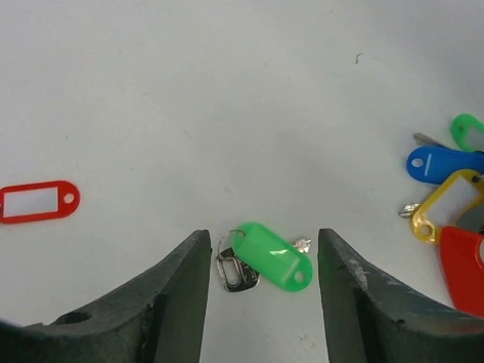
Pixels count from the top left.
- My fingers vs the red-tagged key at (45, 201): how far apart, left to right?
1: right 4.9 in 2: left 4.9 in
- 2
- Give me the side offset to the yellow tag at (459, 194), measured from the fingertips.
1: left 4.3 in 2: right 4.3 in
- 2
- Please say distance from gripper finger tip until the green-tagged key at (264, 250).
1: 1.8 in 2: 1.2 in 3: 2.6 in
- 3
